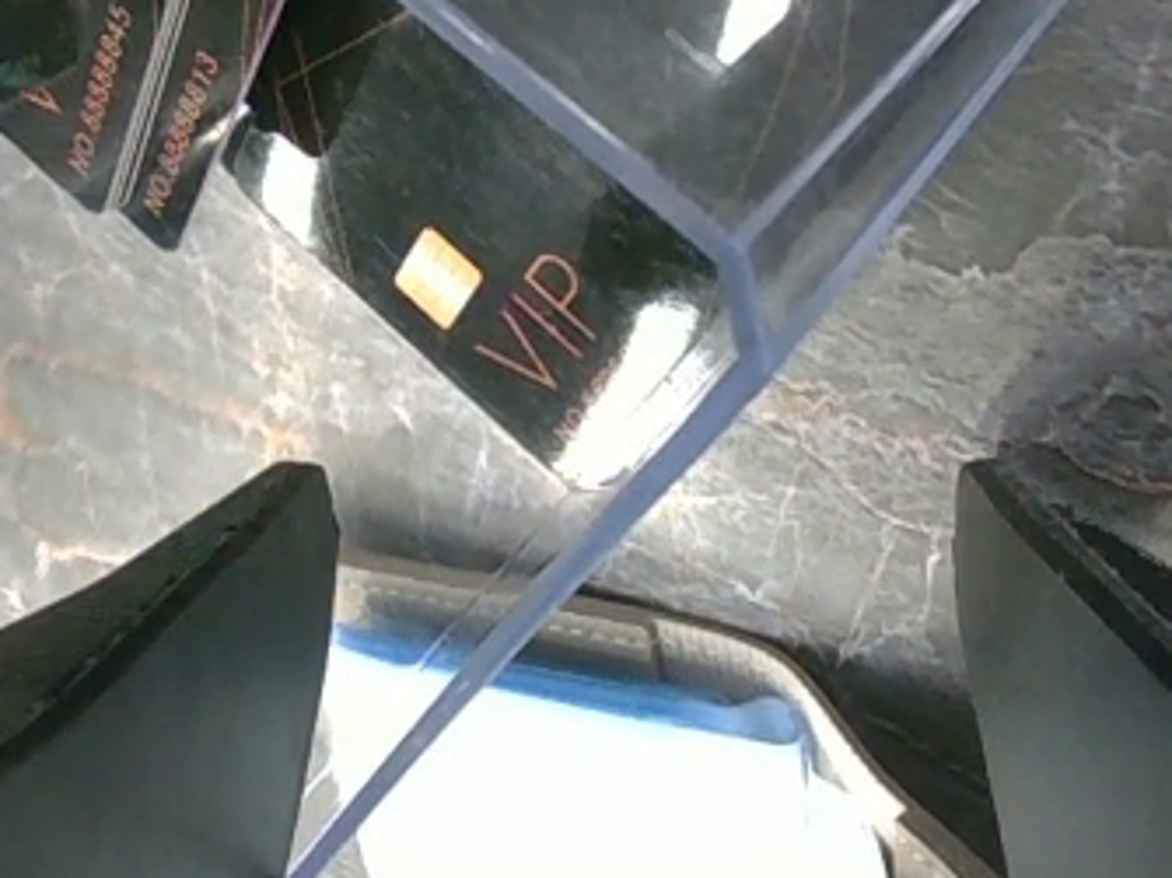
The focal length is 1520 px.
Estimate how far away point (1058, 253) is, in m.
0.135
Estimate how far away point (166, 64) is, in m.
0.152
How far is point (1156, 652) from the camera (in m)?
0.094
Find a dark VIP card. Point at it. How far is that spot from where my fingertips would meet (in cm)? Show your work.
Where the fingertips would meet: at (645, 491), depth ≈ 14.9 cm
Dark VIP card: at (453, 208), depth ≈ 16.0 cm
Forward = object depth - fingertip depth = 16.0 - 14.9 = 1.1 cm
Right of the fingertips ≈ -2.0 cm
Down from the fingertips ≈ -2.9 cm
Straight-line distance = √(forward² + right² + down²) = √(1.1² + (-2.0)² + (-2.9)²) = 3.7 cm
